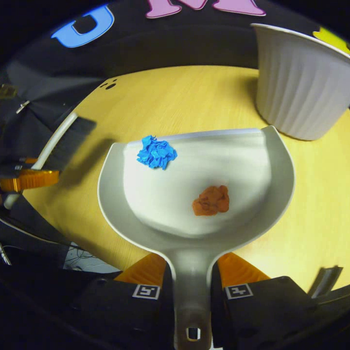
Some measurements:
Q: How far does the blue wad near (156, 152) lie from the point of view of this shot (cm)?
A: The blue wad near (156, 152) sits about 17.9 centimetres away.
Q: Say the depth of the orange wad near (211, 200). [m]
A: 0.159 metres.
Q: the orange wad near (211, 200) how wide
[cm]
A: It's about 3.9 centimetres across.
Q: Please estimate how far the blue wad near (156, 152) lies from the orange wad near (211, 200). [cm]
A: Straight line: 9.0 centimetres.
